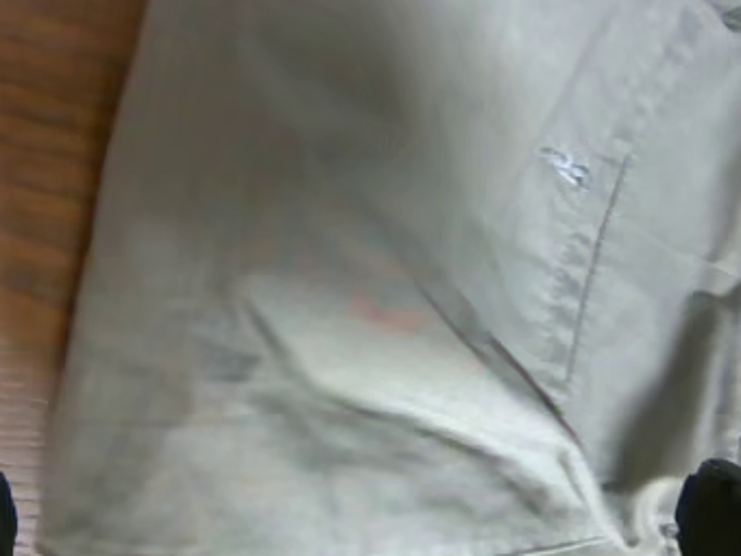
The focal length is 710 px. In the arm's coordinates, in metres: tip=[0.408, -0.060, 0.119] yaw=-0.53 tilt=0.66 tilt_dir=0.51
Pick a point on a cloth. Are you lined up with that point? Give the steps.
Cloth: pixel (491, 256)
Spot straight below the gripper: (201, 405)
Error right in the image ≈ 0.096 m
Error up in the image ≈ 0.047 m
Image right, in the arm's axes = (cos(yaw), sin(yaw)) = (cos(-0.53), sin(-0.53)) = (0.863, -0.506)
Image up, in the arm's axes = (-sin(yaw), cos(yaw)) = (0.506, 0.863)
Move = error right × image right + error up × image up = 0.096 × (0.863, -0.506) + 0.047 × (0.506, 0.863) = (0.107, -0.008) m
Target = tip + move = (0.408, -0.060) + (0.107, -0.008) = (0.515, -0.068) m
Length of the move = √(0.107² + (-0.008)²) = 0.107 m
Lined up (within 0.02 m)? 0.107 ≥ 0.02, so no
